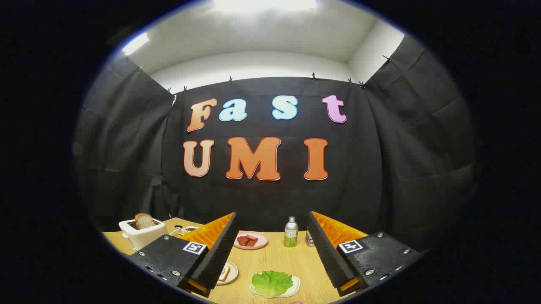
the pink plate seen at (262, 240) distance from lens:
584 mm.
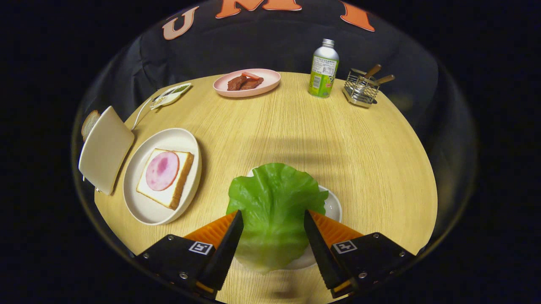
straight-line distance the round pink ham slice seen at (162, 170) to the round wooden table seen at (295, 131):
246 mm.
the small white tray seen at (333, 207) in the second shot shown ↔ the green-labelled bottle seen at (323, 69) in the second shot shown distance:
302 mm.
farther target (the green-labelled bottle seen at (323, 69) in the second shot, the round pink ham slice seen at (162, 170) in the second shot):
The green-labelled bottle.
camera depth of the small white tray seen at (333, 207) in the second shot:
159 mm.
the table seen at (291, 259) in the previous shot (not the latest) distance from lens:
404 mm.
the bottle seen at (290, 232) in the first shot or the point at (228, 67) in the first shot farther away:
The point at (228, 67) in the first shot.
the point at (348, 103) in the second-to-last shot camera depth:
970 mm.
